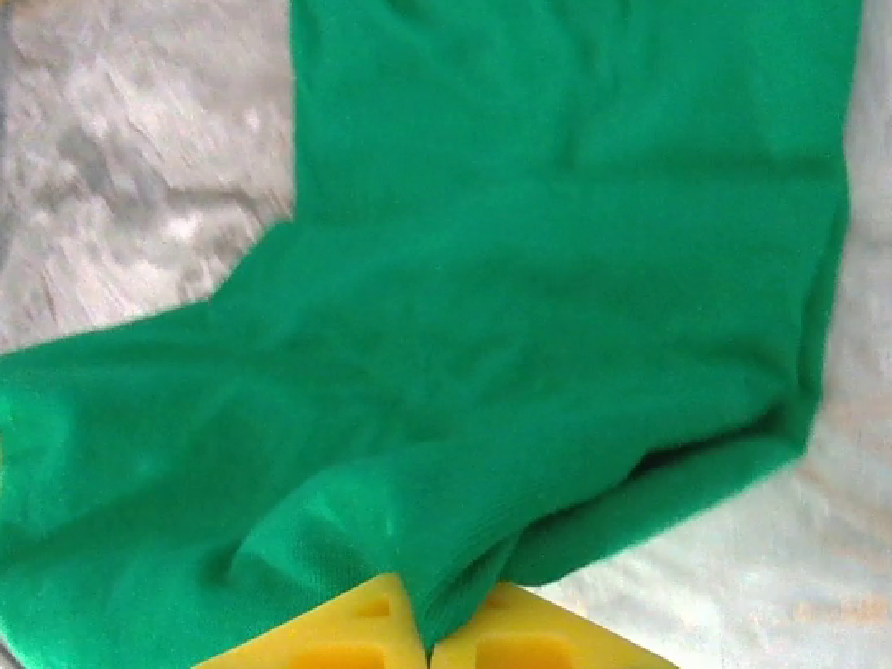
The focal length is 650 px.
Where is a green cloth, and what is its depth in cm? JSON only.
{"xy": [526, 333], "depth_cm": 21.7}
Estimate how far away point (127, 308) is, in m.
0.42
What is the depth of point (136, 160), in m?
0.41
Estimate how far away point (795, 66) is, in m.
0.18
